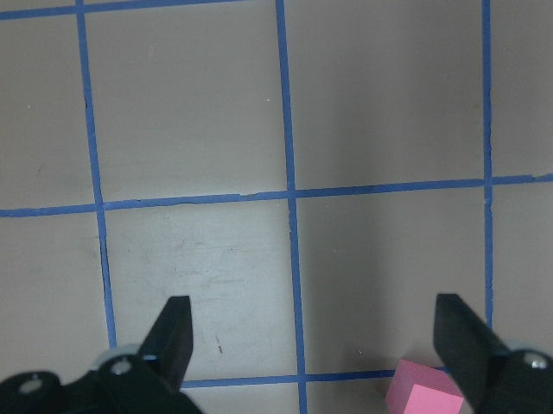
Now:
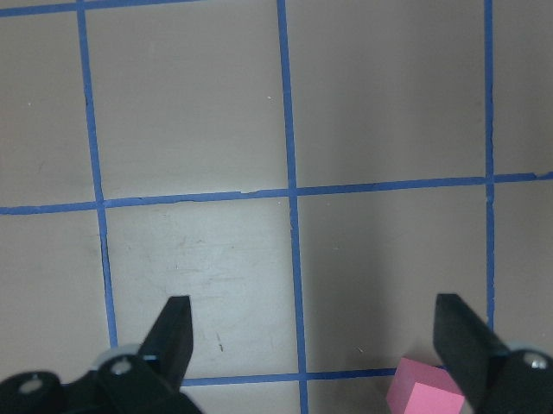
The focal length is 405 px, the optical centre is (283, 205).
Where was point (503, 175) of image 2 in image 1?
[501, 177]
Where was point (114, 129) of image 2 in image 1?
[113, 132]
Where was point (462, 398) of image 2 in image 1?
[462, 399]
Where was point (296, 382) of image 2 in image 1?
[295, 384]
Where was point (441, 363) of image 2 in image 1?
[440, 364]
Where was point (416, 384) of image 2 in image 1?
[415, 385]
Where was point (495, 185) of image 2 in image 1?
[493, 186]
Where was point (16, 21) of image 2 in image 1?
[16, 24]
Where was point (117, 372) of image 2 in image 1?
on the gripper
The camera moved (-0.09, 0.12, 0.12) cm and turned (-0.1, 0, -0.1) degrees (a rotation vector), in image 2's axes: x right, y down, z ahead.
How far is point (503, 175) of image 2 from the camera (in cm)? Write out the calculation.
In image 1: (501, 177)
Lens distortion: small
Without the rotation = (501, 177) rotated by (0.1, 0, 0.1) degrees = (501, 177)
Parallax in x = 501 - 503 = -2 px, too small to triangulate
Depth ~ 48.9 cm
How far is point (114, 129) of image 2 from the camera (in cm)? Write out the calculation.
In image 1: (113, 132)
Lens distortion: small
Without the rotation = (113, 132) rotated by (0.1, 0, 0.1) degrees = (113, 131)
Parallax in y = 131 - 129 = 2 px, too small to triangulate
Depth ~ 49.0 cm
